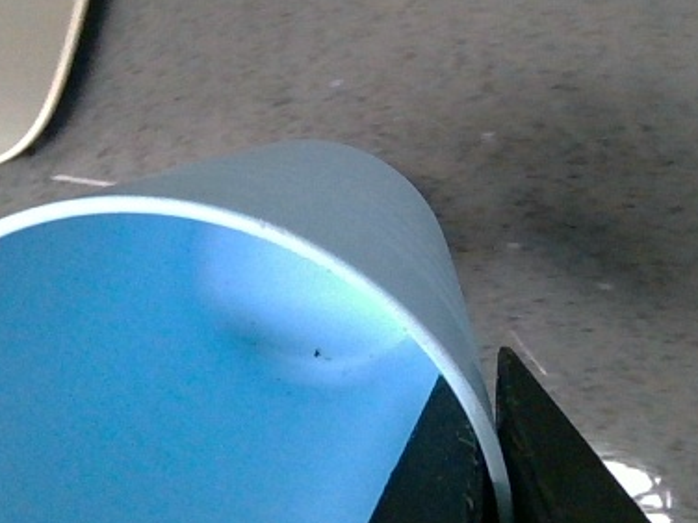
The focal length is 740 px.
Q: distance between point [635, 460] and point [275, 427]?
A: 6.8 cm
B: 14.9 cm
=> B
What's the distance from my viewpoint to point [97, 518]?
A: 12.7 cm
B: 7.1 cm
=> A
Depth estimate for point [49, 438], please.
A: 8.6 cm
B: 12.5 cm
=> B
Please identify which of point [275, 427] and point [678, 473] is nearest the camera.
A: point [275, 427]
B: point [678, 473]
=> A
Please compute the straight-line distance between point [58, 206] and point [97, 518].
A: 1.5 cm
B: 7.1 cm
C: 3.3 cm
=> B
I'd like the distance from the camera to point [58, 206].
A: 5.2 cm
B: 7.6 cm
C: 3.6 cm
=> B
